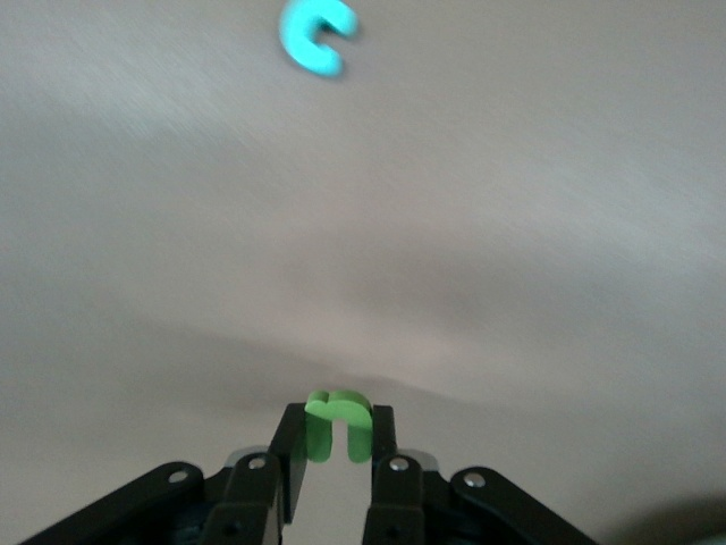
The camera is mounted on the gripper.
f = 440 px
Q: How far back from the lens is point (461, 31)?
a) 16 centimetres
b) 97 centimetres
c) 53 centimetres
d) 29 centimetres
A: a)
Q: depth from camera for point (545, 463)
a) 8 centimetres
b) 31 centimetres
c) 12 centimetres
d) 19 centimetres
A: d)
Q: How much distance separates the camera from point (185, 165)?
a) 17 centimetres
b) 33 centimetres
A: a)
